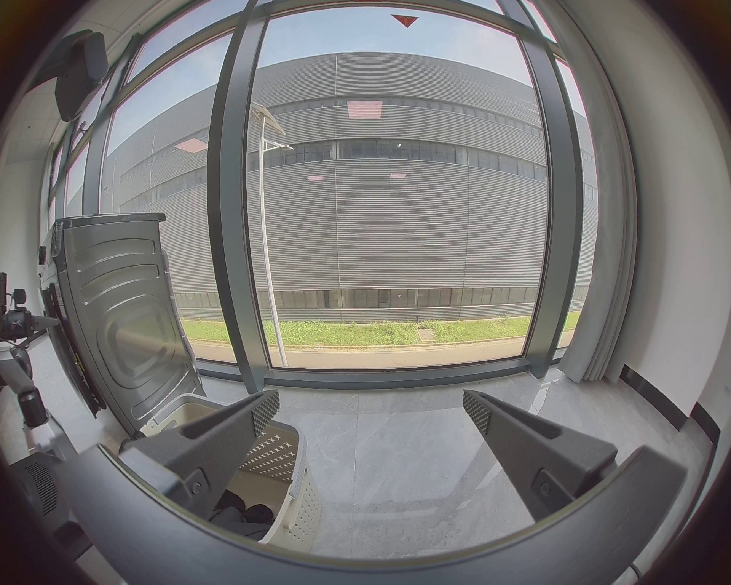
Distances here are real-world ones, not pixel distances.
Straight-line distance, the point at (x=401, y=214) to the point at (x=301, y=252): 43.1 cm.
The camera sees the point at (x=461, y=160) at a depth of 67.5 cm.
Relative to the camera, the point at (x=232, y=142) sits at a depth of 56.1 cm.
